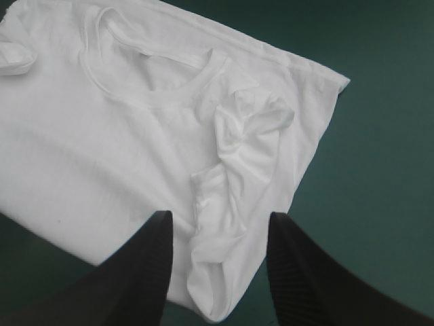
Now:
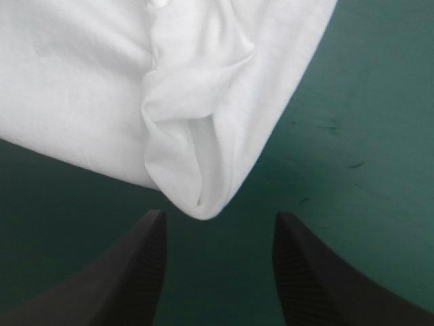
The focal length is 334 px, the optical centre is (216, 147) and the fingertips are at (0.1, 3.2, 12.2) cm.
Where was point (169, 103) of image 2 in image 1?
[204, 253]
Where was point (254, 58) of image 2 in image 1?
[246, 235]
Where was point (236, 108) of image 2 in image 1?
[235, 260]
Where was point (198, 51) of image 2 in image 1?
[220, 229]
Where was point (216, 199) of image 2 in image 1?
[221, 312]
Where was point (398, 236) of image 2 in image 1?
out of view
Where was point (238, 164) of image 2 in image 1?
[234, 293]
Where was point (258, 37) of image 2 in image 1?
[248, 224]
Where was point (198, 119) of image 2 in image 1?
[215, 265]
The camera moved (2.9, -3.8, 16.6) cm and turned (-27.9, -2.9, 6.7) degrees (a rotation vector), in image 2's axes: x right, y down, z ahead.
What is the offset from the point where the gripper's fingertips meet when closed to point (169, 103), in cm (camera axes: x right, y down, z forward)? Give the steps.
In image 1: (204, 253)
Lens distortion: small
Corrected for the turn = (204, 253) rotated by (27.9, 2.9, -6.7) degrees = (224, 86)
Disparity in x = 224 - 169 = 55 px
Pixels from centre = 224 - 216 = 8 px
Depth = (focal length · move right - pixels from centre · move ahead) / disparity = (334 · 2.9 - 8 · 16.6) / 55 = (968.6 - 132.8) / 55 = 835.8 / 55 = 15.2 cm
Right of the camera = (x - centre x) · depth / focal length = (169 - 216) · 15.2 / 334 = -2.1 cm
Down from the camera = (y - centre y) · depth / focal length = (103 - 147) · 15.2 / 334 = -2.0 cm
Offset = (right, down, depth) - fingertips = (-2.1, -2.0, 15.2) - (0.1, 3.2, 12.2) = (-2.2, -5.2, 3.0) cm
Is that point where the fingertips would close? no
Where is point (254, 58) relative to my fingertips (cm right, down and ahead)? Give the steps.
In image 1: (246, 235)
Lens distortion: small
Corrected for the turn = (246, 235) rotated by (27.9, 2.9, -6.7) degrees = (264, 64)
Disparity in x = 264 - 254 = 10 px
Pixels from centre = 264 - 216 = 48 px
Depth = (focal length · move right - pixels from centre · move ahead) / disparity = (334 · 2.9 - 48 · 16.6) / 10 = (968.6 - 796.8) / 10 = 171.8 / 10 = 17.2 cm
Right of the camera = (x - centre x) · depth / focal length = (254 - 216) · 17.2 / 334 = 2.0 cm
Down from the camera = (y - centre y) · depth / focal length = (58 - 147) · 17.2 / 334 = -4.6 cm
Offset = (right, down, depth) - fingertips = (2.0, -4.6, 17.2) - (0.1, 3.2, 12.2) = (1.9, -7.8, 5.0) cm
Is that point where the fingertips would close? no
